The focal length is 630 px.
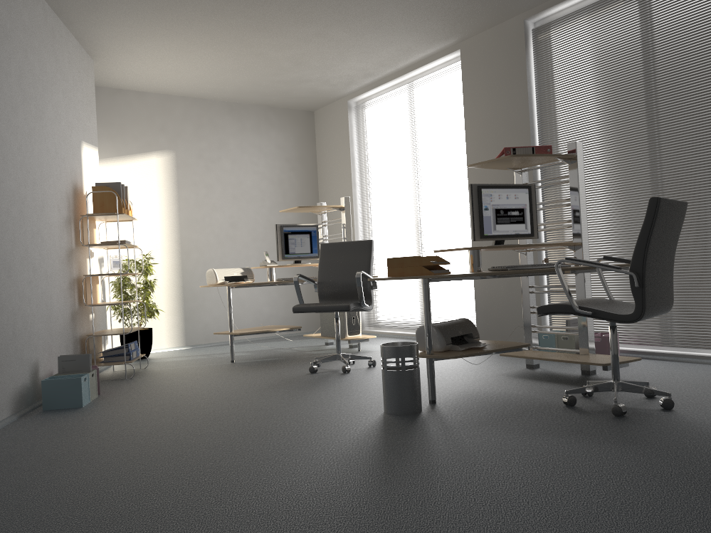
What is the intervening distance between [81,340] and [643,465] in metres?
4.49

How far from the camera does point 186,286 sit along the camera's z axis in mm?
7440

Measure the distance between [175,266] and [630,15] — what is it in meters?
5.28

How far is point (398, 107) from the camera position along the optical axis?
7.36 metres

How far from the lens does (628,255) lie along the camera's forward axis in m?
4.94

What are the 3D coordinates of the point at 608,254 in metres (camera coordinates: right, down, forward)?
(2.04, -0.10, 5.08)

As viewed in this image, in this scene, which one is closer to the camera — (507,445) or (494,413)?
(507,445)

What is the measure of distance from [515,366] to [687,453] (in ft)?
7.54

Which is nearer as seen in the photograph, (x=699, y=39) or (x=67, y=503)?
(x=67, y=503)

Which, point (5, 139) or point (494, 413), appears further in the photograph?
point (5, 139)

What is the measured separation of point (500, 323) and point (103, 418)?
144 inches

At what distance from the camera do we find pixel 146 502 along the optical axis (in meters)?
2.23

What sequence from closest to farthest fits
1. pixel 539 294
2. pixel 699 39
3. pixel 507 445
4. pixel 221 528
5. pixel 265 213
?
pixel 221 528 → pixel 507 445 → pixel 699 39 → pixel 539 294 → pixel 265 213

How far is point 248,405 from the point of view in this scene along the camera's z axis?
3854 mm

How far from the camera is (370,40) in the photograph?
605 centimetres

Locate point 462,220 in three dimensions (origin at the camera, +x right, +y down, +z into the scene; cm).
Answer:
(108, -47, 641)

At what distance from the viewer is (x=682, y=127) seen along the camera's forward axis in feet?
14.9

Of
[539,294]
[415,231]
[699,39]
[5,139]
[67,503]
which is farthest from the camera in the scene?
[415,231]

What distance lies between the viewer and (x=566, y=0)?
5.23m

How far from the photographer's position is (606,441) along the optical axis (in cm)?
266

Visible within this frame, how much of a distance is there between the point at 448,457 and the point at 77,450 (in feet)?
5.75

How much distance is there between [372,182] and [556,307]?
4.80 metres

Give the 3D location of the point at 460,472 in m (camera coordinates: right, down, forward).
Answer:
(0.39, 0.77, 2.36)
